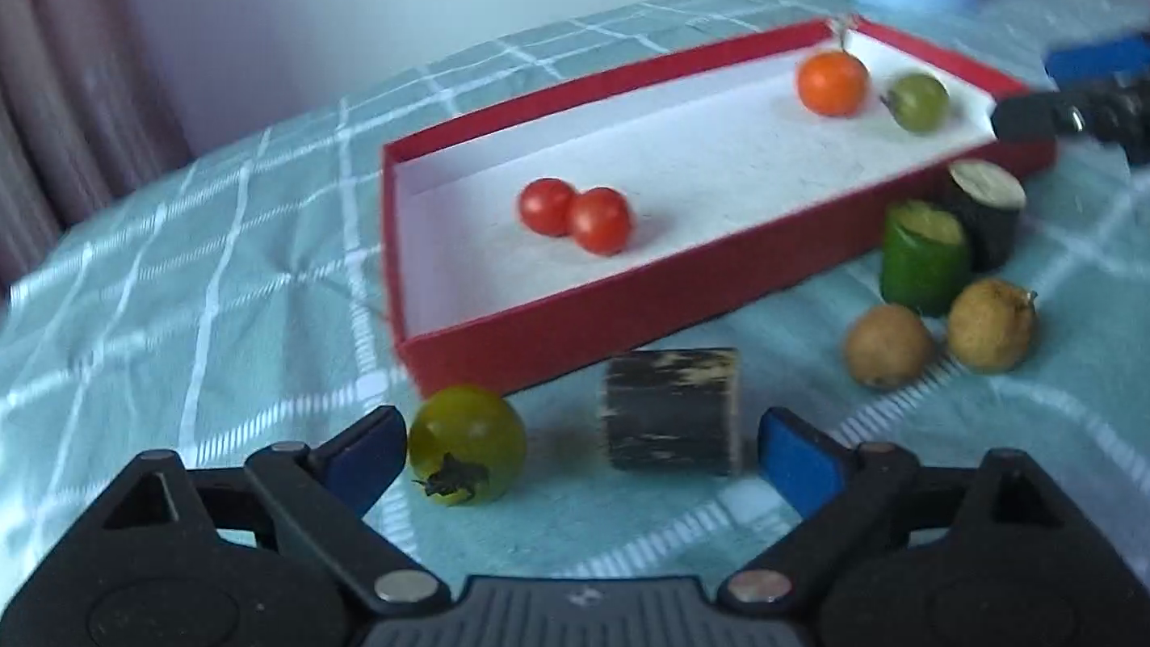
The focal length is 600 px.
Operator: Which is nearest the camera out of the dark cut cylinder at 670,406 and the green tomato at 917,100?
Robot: dark cut cylinder
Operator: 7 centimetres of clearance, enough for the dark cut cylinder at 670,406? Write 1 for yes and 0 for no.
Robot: 1
